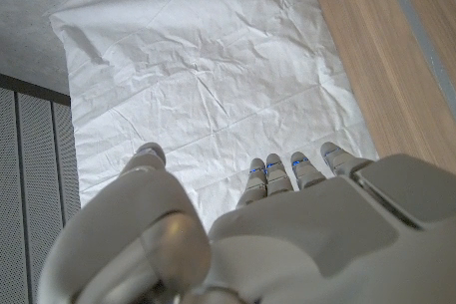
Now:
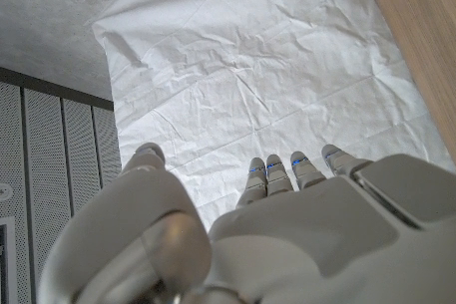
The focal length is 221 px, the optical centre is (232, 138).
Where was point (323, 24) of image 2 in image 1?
[277, 34]
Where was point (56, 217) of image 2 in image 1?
[4, 221]
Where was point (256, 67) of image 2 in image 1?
[216, 70]
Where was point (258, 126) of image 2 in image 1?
[216, 127]
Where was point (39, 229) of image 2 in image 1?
out of view
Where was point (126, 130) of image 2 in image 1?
[83, 128]
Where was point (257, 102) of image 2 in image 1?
[216, 104]
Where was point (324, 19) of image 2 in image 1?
[279, 29]
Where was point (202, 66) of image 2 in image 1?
[163, 66]
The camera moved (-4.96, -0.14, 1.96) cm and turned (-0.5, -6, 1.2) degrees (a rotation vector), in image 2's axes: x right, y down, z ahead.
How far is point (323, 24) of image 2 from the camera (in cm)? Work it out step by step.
In image 1: (277, 34)
Lens distortion: small, but non-square pixels can throw off triangulation
Depth ≈ 54.0 cm
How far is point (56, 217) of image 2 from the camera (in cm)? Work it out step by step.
In image 1: (4, 221)
Lens distortion: small, but non-square pixels can throw off triangulation
Depth ≈ 116.5 cm
